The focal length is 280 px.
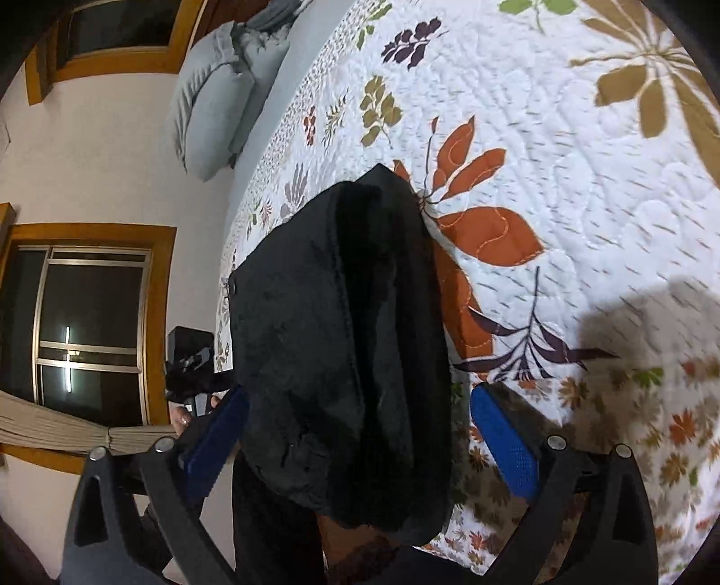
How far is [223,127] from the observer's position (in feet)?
2.952

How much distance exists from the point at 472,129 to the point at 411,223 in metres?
0.065

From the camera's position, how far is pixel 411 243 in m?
0.129

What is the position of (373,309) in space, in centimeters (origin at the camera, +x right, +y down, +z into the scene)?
(0.6, 0.2, 12.3)

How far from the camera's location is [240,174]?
3.450 feet

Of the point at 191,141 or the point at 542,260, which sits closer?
the point at 542,260

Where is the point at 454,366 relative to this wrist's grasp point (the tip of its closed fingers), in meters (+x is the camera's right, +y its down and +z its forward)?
(0.046, -0.006, 0.000)

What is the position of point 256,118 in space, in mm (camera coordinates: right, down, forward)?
(-452, -819, 939)

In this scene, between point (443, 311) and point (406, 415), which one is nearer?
point (406, 415)

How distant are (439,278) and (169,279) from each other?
1.846m

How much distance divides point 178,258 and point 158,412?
99.9cm

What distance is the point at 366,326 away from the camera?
0.404ft

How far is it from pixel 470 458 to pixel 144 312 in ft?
6.197

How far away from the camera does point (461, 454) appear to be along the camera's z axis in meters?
0.121

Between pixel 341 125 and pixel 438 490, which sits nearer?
pixel 438 490

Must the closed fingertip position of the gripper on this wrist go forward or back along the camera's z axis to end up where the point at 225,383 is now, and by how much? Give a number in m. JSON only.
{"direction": "forward", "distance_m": 0.266}

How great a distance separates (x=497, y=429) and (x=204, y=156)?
1465mm

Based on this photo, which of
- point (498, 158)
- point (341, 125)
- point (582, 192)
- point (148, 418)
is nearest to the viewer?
point (582, 192)

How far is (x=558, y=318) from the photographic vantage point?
0.084 m

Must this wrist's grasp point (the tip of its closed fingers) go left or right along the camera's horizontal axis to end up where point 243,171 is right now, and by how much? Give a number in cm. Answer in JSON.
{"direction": "left", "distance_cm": 49.5}

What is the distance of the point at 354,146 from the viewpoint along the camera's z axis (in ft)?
0.755

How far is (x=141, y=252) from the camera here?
1421 millimetres

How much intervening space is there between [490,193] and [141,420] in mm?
1935

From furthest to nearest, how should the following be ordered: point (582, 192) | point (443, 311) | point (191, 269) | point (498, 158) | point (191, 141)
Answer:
1. point (191, 269)
2. point (191, 141)
3. point (443, 311)
4. point (498, 158)
5. point (582, 192)

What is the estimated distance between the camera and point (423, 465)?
11.3cm

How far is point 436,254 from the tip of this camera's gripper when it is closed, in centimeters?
7.5

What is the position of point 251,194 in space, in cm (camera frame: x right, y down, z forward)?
(-34.6, -35.7, 78.2)
